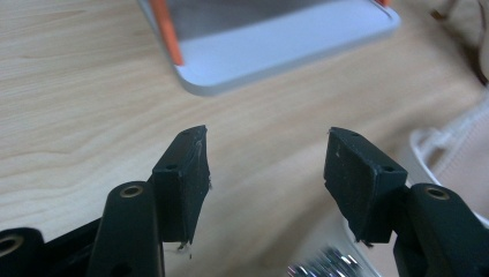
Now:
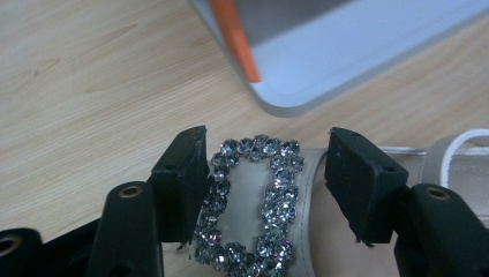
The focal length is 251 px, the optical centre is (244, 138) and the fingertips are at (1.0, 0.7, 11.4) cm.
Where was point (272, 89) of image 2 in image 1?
[193, 72]
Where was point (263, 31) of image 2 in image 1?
[194, 31]
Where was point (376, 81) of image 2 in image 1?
[276, 78]
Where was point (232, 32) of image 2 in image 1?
[163, 22]
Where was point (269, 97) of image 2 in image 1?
[189, 77]
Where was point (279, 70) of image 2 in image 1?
[201, 60]
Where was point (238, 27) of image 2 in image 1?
[166, 17]
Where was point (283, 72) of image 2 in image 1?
[204, 61]
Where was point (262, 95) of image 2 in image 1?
[184, 75]
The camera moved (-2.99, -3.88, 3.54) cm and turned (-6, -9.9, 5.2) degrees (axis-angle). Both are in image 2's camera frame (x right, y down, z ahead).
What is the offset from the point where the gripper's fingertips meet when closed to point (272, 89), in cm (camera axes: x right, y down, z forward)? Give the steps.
In image 1: (193, 72)
Lens distortion: small
With the camera's turn undone = (193, 72) rotated by (6, 9.9, -5.2) degrees = (229, 48)
Shift in x = 229 - 272 = -43 px
Pixels from centre = 229 - 244 = -15 px
Depth = (focal length * move right - pixels from centre * move ahead) / shift = (251 * (-2.99) - (-15) * 3.54) / (-43) = (-750.49 - (-53.1)) / (-43) = -697.39 / (-43) = 16.2 cm
Right of the camera = (x - centre x) * depth / focal length = (272 - 244) * 16.2 / 251 = 1.8 cm
Down from the camera = (y - centre y) * depth / focal length = (89 - 138) * 16.2 / 251 = -3.2 cm
Offset = (right, down, depth) - fingertips = (1.8, -3.2, 16.2) - (1.0, 0.7, 11.4) = (0.8, -3.9, 4.8) cm
Between the fingers? no
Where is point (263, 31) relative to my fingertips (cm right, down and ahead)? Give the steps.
In image 1: (194, 31)
Lens distortion: small
With the camera's turn undone = (194, 31) rotated by (6, 9.9, -5.2) degrees = (226, 5)
Shift in x = 226 - 263 = -37 px
Pixels from centre = 226 - 244 = -18 px
Depth = (focal length * move right - pixels from centre * move ahead) / shift = (251 * (-2.99) - (-18) * 3.54) / (-37) = (-750.49 - (-63.72)) / (-37) = -686.77 / (-37) = 18.6 cm
Right of the camera = (x - centre x) * depth / focal length = (263 - 244) * 18.6 / 251 = 1.4 cm
Down from the camera = (y - centre y) * depth / focal length = (31 - 138) * 18.6 / 251 = -7.9 cm
Offset = (right, down, depth) - fingertips = (1.4, -7.9, 18.6) - (1.0, 0.7, 11.4) = (0.4, -8.6, 7.2) cm
Between the fingers? no
